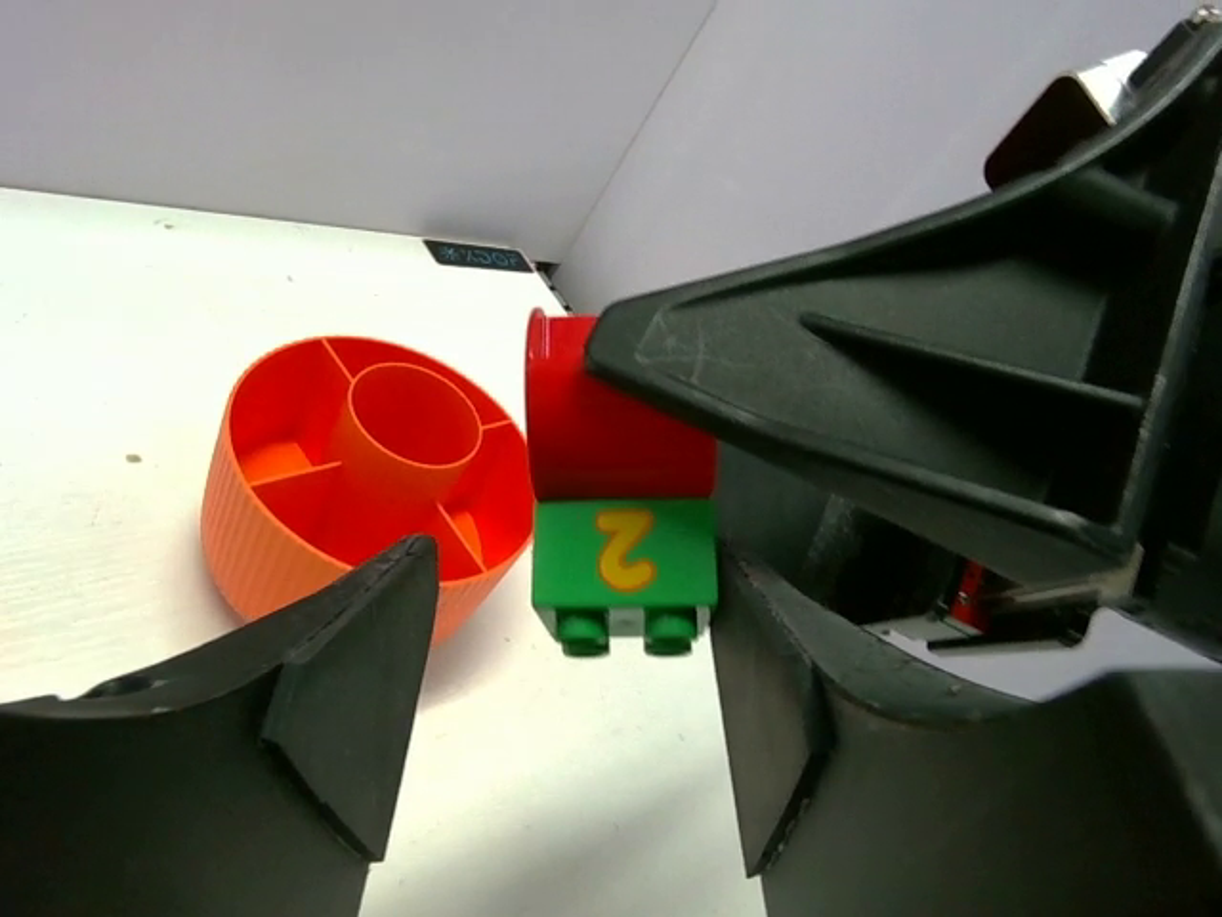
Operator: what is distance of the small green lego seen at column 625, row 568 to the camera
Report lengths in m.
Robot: 0.126 m
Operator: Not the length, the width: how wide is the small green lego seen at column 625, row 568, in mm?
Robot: 30 mm
